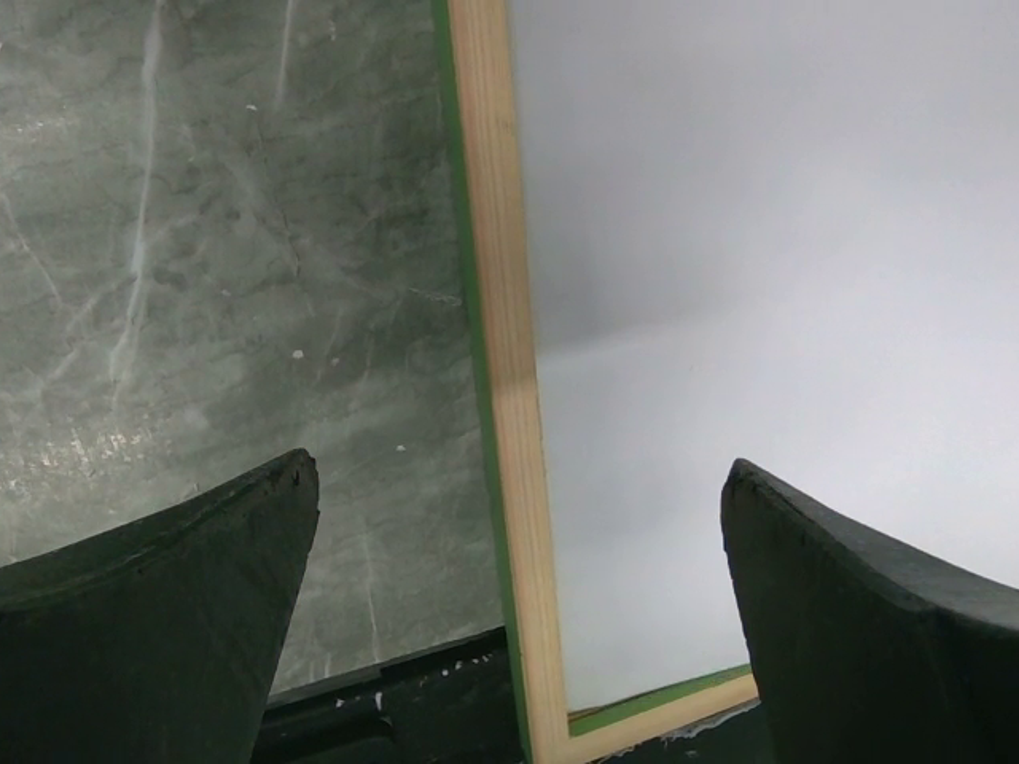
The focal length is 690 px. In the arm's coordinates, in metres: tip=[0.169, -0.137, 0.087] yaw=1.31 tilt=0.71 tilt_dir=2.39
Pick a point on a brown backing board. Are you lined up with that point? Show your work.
Brown backing board: pixel (505, 309)
Where the gripper would land if lowered straight down: (435, 376)
Offset right in the picture ≈ 0.016 m
Offset up in the picture ≈ 0.025 m
Picture right, in the arm's axes = (cos(yaw), sin(yaw)) = (cos(1.31), sin(1.31)) = (0.258, 0.966)
Picture up, in the arm's axes = (-sin(yaw), cos(yaw)) = (-0.966, 0.258)
Move = offset right · picture right + offset up · picture up = 0.016 · (0.258, 0.966) + 0.025 · (-0.966, 0.258) = (-0.020, 0.022) m
New position = tip + move = (0.169, -0.137) + (-0.020, 0.022) = (0.149, -0.115) m
Distance to move = √((-0.020)² + 0.022²) = 0.030 m
Lined up (within 0.02 m)? 0.030 ≥ 0.02, so no
